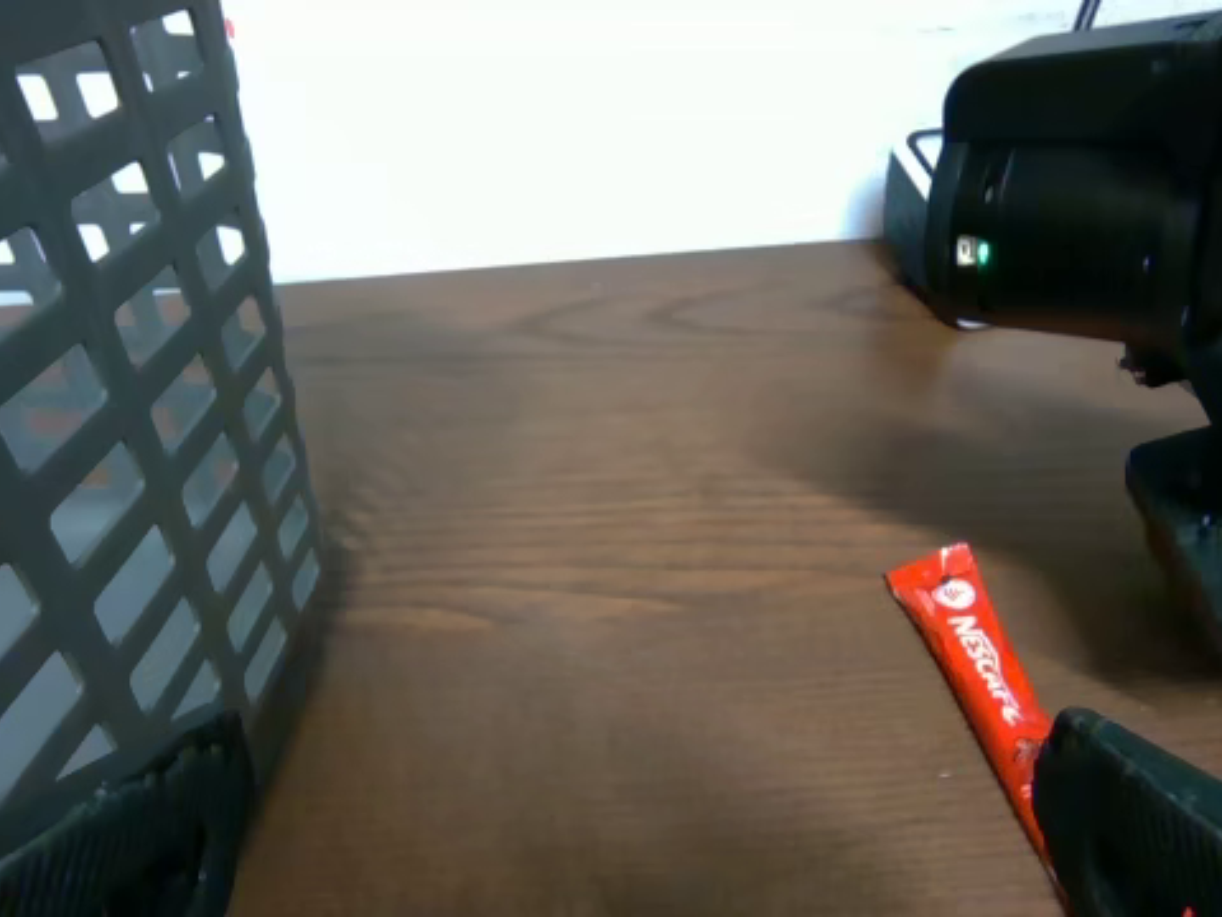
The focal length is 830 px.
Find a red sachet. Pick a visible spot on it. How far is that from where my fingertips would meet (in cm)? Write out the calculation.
Where the fingertips would meet: at (628, 752), depth: about 9.5 cm
Red sachet: at (976, 668), depth: about 28.5 cm
Ahead = object depth - fingertip depth = 28.5 - 9.5 = 19.0 cm
Right of the fingertips: about 11.8 cm
Down from the fingertips: about 3.8 cm
Total distance = sqrt(ahead^2 + right^2 + down^2) = sqrt(19.0^2 + 11.8^2 + 3.8^2) = 22.7 cm
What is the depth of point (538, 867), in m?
0.245
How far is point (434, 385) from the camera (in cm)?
46.8
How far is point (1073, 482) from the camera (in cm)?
38.1
